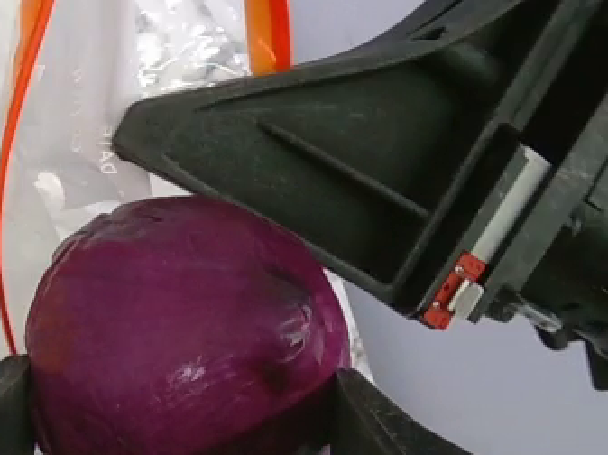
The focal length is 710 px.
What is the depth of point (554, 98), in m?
0.181
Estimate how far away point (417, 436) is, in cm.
10.3
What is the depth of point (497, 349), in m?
0.704
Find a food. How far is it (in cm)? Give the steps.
Position in the image: (190, 333)
Opposite edges: (32, 379), (347, 353)
Apparent size = sqrt((347 - 32)^2 + (379 - 353)^2) = 316 px
True size: about 6.1 cm
Distance from the camera = focal length * true size / apparent size = 710 * 6.1 / 316 = 13.7 cm
